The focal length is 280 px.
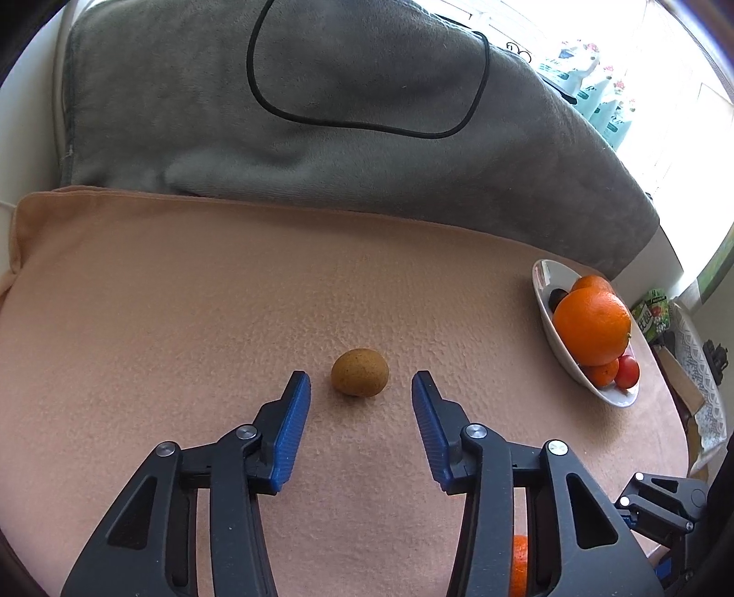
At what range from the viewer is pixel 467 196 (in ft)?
0.712

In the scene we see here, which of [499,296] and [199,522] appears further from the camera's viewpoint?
[499,296]

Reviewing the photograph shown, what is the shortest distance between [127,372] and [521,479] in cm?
17.4

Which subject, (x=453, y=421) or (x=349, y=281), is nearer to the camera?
(x=453, y=421)

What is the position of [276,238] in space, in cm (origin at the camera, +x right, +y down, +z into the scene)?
(-6.1, -4.8, 19.4)

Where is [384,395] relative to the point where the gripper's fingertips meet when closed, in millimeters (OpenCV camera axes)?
(12, 13, 14)

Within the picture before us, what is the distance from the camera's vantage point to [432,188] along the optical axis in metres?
0.203

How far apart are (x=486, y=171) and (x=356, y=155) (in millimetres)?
106

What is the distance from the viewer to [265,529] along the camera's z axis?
0.086 meters

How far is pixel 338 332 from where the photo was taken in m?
0.162

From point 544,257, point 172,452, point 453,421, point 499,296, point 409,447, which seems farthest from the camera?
point 544,257

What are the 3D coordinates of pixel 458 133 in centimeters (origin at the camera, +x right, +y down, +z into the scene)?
(7.3, -13.0, 17.5)

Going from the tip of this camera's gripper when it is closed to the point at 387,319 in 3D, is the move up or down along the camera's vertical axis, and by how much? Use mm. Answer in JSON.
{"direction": "up", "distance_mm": 26}

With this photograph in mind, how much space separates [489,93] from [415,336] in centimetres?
19.5

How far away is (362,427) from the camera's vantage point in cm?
13.0

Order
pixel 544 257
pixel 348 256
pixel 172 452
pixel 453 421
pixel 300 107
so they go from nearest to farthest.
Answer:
1. pixel 172 452
2. pixel 453 421
3. pixel 300 107
4. pixel 348 256
5. pixel 544 257

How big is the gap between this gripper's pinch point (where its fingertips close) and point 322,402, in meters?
0.023

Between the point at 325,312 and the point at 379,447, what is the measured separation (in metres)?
0.083

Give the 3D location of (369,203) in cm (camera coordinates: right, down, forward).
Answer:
(0.7, -8.0, 21.3)

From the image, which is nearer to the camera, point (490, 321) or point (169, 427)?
point (169, 427)

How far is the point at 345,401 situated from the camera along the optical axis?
0.448 feet

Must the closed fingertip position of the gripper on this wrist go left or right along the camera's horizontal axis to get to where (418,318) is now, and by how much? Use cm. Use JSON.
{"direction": "right", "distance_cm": 3.8}

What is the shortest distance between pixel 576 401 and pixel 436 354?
0.147 m

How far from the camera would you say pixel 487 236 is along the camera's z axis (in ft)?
0.895

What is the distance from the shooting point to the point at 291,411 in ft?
0.290

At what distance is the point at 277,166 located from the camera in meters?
0.182

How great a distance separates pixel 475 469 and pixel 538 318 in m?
0.220
